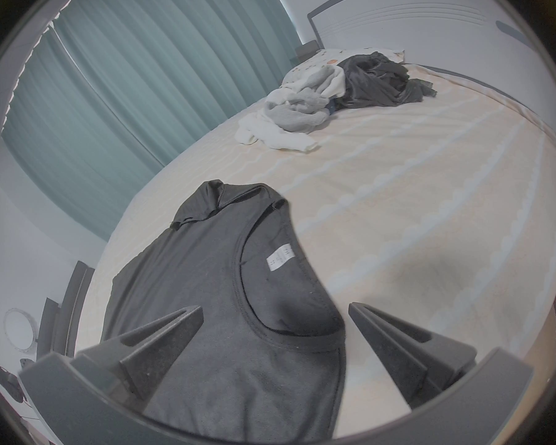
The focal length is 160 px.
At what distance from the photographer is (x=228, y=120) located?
0.95 metres

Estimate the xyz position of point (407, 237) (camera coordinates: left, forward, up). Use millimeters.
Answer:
(-124, 129, -14)

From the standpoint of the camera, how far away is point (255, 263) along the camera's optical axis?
0.18 meters

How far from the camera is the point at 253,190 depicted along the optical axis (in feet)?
0.85

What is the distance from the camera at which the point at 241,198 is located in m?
0.27

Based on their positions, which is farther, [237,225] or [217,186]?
[217,186]

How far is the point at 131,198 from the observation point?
4.628ft

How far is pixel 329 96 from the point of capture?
29.8 centimetres

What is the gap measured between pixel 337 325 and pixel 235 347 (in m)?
0.10

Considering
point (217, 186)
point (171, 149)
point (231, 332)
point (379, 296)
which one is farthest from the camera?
point (171, 149)

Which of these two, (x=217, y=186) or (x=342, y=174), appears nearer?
(x=342, y=174)

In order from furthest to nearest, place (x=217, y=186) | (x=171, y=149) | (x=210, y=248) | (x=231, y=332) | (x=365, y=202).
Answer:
(x=171, y=149) > (x=217, y=186) > (x=210, y=248) > (x=365, y=202) > (x=231, y=332)

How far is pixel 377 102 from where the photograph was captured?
28.3 cm

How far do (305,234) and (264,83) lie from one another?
5.274ft

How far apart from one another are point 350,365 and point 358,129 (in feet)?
1.15

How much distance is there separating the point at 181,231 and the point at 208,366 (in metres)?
0.26

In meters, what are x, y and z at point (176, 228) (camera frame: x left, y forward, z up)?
(0.217, 0.307, -0.012)

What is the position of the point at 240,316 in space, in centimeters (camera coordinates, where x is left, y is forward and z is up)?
(3.9, 15.1, -10.0)

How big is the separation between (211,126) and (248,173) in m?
1.33

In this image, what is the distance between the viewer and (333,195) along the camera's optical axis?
197 millimetres

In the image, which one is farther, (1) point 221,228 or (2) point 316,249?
(1) point 221,228

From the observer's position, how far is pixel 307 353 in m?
0.11

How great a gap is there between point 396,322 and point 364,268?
7.8cm
